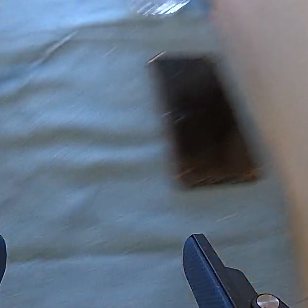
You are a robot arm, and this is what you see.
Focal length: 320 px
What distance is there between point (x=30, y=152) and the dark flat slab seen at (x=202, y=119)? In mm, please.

About 156 mm

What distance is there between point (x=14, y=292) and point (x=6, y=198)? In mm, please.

About 76 mm

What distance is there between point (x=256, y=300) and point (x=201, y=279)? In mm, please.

About 26 mm

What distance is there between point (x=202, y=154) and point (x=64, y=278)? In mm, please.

About 147 mm

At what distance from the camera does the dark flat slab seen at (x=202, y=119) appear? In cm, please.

About 28.6 cm

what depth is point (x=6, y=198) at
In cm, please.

About 22.4 cm

